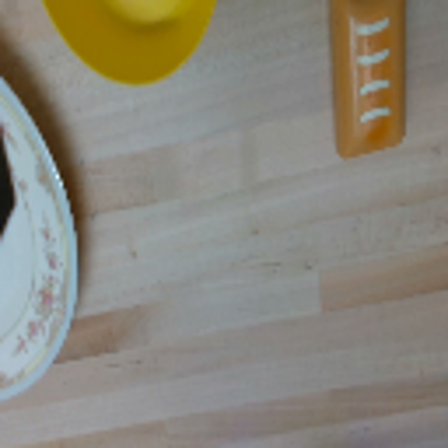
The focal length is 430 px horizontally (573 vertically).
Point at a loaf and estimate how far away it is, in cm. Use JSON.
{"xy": [369, 75], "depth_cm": 29.9}
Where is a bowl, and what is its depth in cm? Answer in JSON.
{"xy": [131, 36], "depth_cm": 31.2}
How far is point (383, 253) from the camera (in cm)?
38.3
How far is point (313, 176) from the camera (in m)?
0.36
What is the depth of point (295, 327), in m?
0.41
